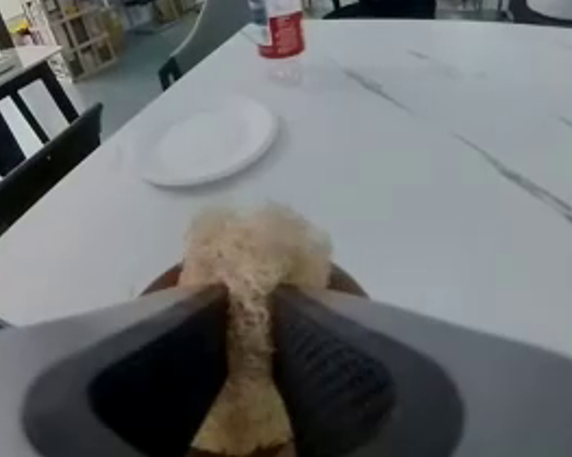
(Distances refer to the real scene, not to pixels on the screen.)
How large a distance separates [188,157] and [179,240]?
95 millimetres

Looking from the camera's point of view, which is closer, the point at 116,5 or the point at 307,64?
the point at 307,64

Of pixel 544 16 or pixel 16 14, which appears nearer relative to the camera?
pixel 544 16

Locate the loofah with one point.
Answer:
[253,255]

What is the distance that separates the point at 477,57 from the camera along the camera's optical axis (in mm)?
366

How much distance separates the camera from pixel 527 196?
0.223m

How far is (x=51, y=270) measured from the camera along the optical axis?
0.741 feet

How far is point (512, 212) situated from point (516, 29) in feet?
1.379

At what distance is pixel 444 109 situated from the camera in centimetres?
30.2

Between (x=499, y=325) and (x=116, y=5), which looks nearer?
(x=499, y=325)

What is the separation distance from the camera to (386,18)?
1.378 metres

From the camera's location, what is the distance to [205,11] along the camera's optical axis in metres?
0.832

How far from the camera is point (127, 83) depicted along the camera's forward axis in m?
2.272

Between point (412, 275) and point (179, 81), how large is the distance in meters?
0.383

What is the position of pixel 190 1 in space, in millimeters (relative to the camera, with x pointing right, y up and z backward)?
(-1415, 3292, -3915)

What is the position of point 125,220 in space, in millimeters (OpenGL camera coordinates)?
(-130, 1, -254)

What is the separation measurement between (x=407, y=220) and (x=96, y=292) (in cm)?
21.9

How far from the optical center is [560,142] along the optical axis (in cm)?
25.0
